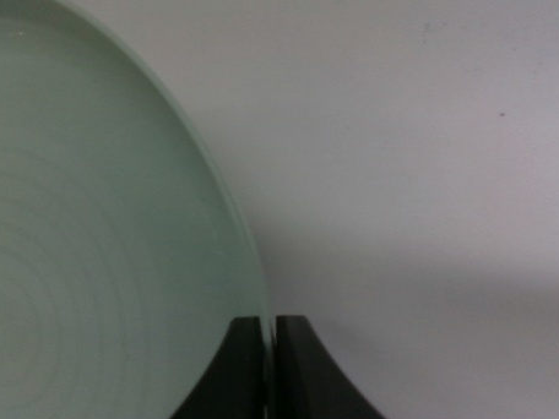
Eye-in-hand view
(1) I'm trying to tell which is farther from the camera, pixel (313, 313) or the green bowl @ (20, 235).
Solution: Pixel (313, 313)
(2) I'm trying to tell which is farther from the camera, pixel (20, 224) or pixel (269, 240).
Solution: Pixel (269, 240)
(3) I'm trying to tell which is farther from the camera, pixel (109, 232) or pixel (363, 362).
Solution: Pixel (363, 362)
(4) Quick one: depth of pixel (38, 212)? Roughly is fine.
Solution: 132 millimeters
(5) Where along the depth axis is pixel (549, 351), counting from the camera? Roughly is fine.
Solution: 141 millimeters
